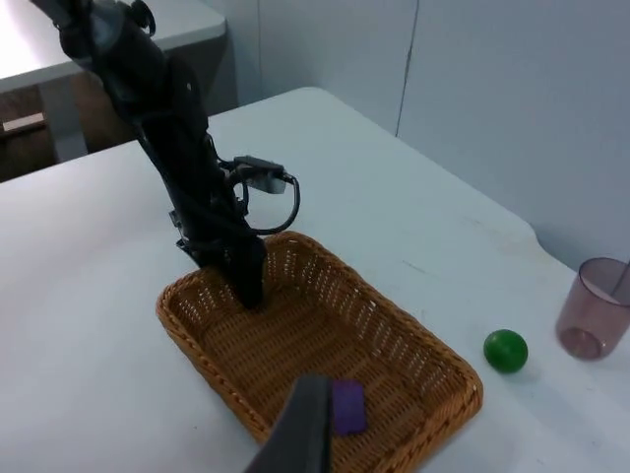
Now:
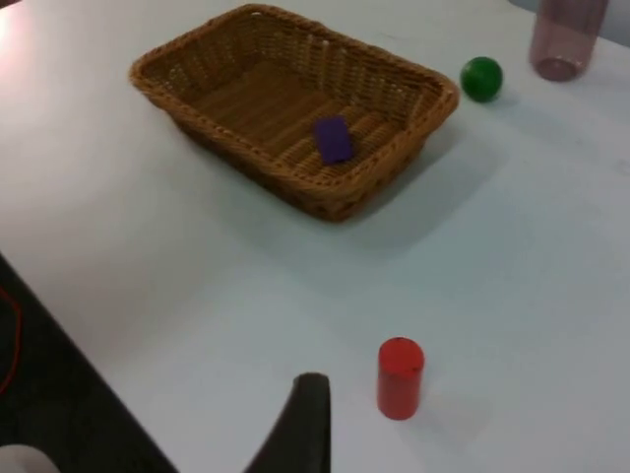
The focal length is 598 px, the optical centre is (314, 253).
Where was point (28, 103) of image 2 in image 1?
[53, 296]
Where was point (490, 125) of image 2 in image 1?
[510, 405]
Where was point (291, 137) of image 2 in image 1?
hidden
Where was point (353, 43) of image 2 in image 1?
[383, 303]
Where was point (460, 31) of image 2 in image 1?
[488, 274]
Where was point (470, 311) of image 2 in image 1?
out of view
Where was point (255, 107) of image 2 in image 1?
[276, 341]
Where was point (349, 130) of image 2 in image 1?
[366, 393]
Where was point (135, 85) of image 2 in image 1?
[161, 320]
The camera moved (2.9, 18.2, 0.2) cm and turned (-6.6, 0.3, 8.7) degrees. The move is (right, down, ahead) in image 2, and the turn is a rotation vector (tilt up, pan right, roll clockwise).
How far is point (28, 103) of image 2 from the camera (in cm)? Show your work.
In image 1: (53, 296)
Lens distortion: small
Corrected for the turn = (53, 296) rotated by (6.6, -0.3, -8.7) degrees = (55, 266)
Disparity in y = 266 − 103 = 163 px
Pixels from centre = 266 − 253 = 13 px
Depth = (focal length × move down − pixels from centre × move ahead) / disparity = (598 × 18.2 − 13 × 0.2) / 163 = (10883.6 − 2.6) / 163 = 10881 / 163 = 66.8 cm
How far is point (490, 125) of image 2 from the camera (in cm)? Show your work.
In image 1: (510, 405)
Lens distortion: small
Corrected for the turn = (510, 405) rotated by (6.6, -0.3, -8.7) degrees = (518, 303)
Disparity in y = 303 − 125 = 178 px
Pixels from centre = 303 − 253 = 50 px
Depth = (focal length × move down − pixels from centre × move ahead) / disparity = (598 × 18.2 − 50 × 0.2) / 178 = (10883.6 − 10) / 178 = 10873.6 / 178 = 61.1 cm
